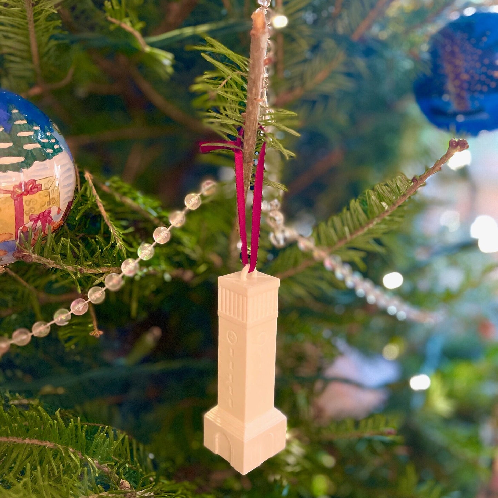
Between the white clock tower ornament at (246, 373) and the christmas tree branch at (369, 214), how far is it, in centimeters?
around 10.2 centimeters
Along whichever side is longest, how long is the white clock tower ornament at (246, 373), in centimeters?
around 9.4 centimeters
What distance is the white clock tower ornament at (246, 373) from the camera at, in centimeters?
around 27.5 centimeters
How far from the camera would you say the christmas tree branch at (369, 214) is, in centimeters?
around 30.9 centimeters
